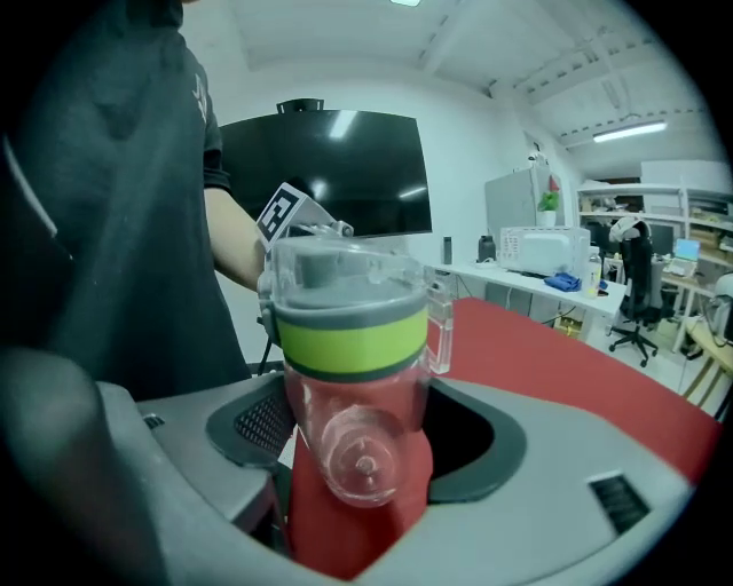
Estimate how far from the lens the spot at (499,341) is.
A: 22.6 centimeters
B: 33.5 centimeters

B: 33.5 centimeters

Tell me the distance from the camera to the spot at (286,216).
A: 8.8 centimeters
B: 5.7 centimeters
C: 13.8 centimeters

C: 13.8 centimeters

From where this photo was taken, how far away is the spot at (473,365)?
A: 135.0 centimeters
B: 62.2 centimeters
C: 28.6 centimeters

C: 28.6 centimeters

Does the spot at (478,227) lie beyond 210 centimeters of the camera?
A: Yes
B: No

B: No

nearer the camera? the spot at (399,229) or the spot at (507,308)
A: the spot at (399,229)
B: the spot at (507,308)

A: the spot at (399,229)

